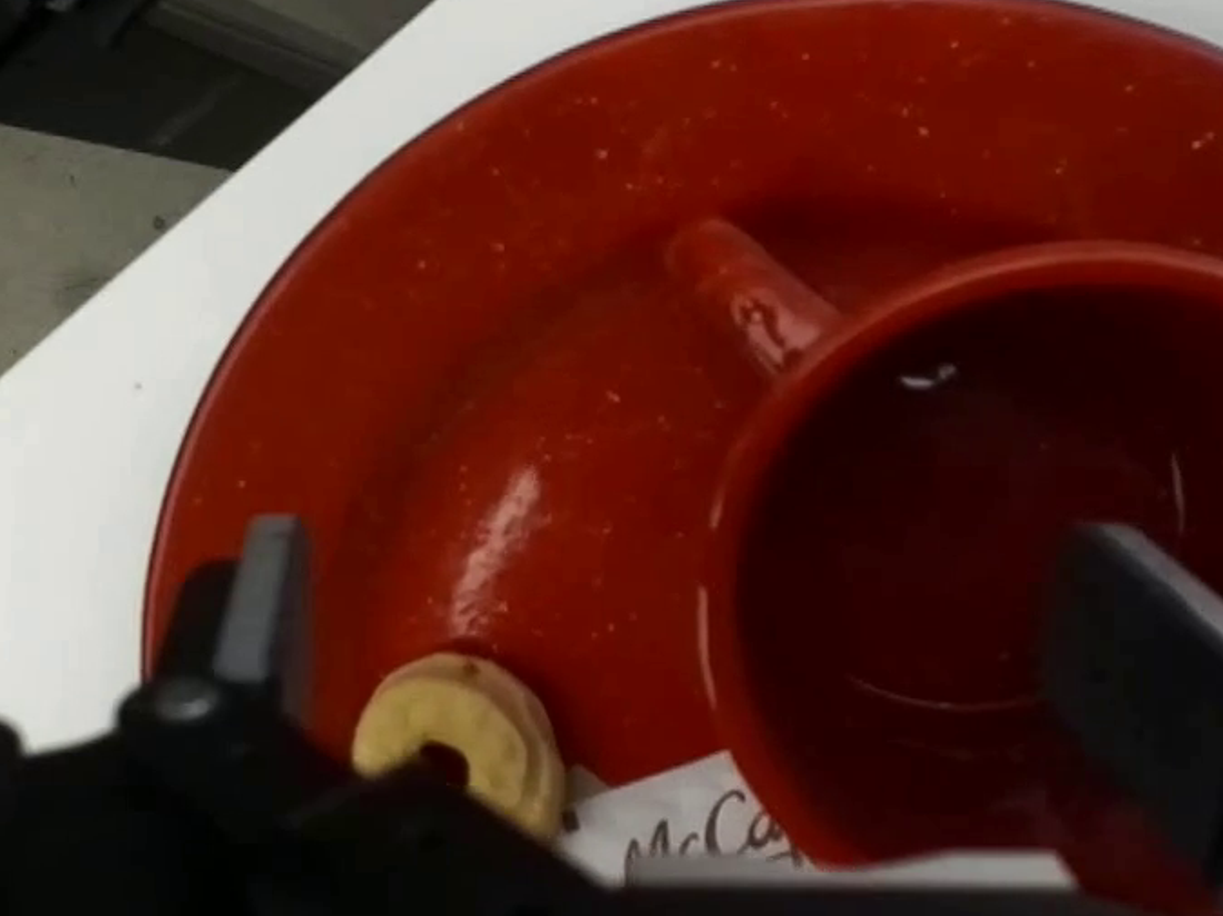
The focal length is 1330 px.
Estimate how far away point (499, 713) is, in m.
0.27
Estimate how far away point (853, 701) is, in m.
0.26
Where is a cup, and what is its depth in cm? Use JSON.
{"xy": [1066, 383], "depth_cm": 24.0}
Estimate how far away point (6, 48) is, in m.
0.56
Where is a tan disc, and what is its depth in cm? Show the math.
Position in the image: (454, 701)
Edges: (373, 697), (563, 767)
Span in the image = √((563 − 373)² + (767 − 697)²) = 202 px
Real span ≈ 4.2 cm
Depth = focal length × real span ÷ span in the image = 1330 × 4.2 ÷ 202 = 27.7 cm
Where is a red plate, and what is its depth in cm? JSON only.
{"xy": [478, 398], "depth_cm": 28.0}
